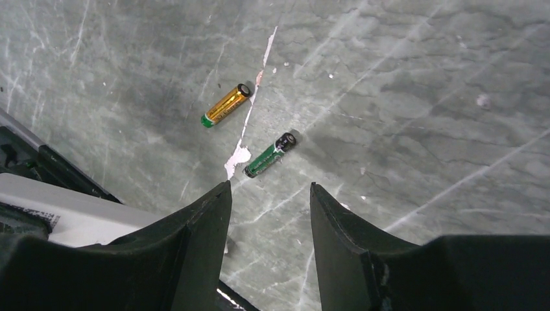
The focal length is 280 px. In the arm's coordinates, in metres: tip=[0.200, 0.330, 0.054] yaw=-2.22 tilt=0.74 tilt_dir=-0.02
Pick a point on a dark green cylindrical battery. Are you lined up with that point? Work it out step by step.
Dark green cylindrical battery: at (270, 155)
Where the gripper would land if it went straight down: (302, 165)
Gap right in the image ≈ -0.018 m
Gap up in the image ≈ 0.007 m
Image right, in the arm's axes = (cos(yaw), sin(yaw)) = (cos(-2.22), sin(-2.22)) = (-0.605, -0.797)
Image up, in the arm's axes = (-sin(yaw), cos(yaw)) = (0.797, -0.605)
Move = gap right × image right + gap up × image up = -0.018 × (-0.605, -0.797) + 0.007 × (0.797, -0.605) = (0.016, 0.010) m
Goal = tip + move = (0.200, 0.330) + (0.016, 0.010) = (0.216, 0.340) m
Length of the move = √(0.016² + 0.010²) = 0.019 m
Lined up (within 0.02 m)? 0.019 < 0.02, so yes
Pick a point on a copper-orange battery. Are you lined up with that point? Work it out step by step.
Copper-orange battery: at (225, 105)
Where the gripper would land if it went straight down: (302, 165)
Gap right in the image ≈ -0.053 m
Gap up in the image ≈ 0.038 m
Image right, in the arm's axes = (cos(yaw), sin(yaw)) = (cos(-2.22), sin(-2.22)) = (-0.605, -0.797)
Image up, in the arm's axes = (-sin(yaw), cos(yaw)) = (0.797, -0.605)
Move = gap right × image right + gap up × image up = -0.053 × (-0.605, -0.797) + 0.038 × (0.797, -0.605) = (0.062, 0.019) m
Goal = tip + move = (0.200, 0.330) + (0.062, 0.019) = (0.262, 0.349) m
Length of the move = √(0.062² + 0.019²) = 0.065 m
Lined up (within 0.02 m)? 0.065 ≥ 0.02, so no
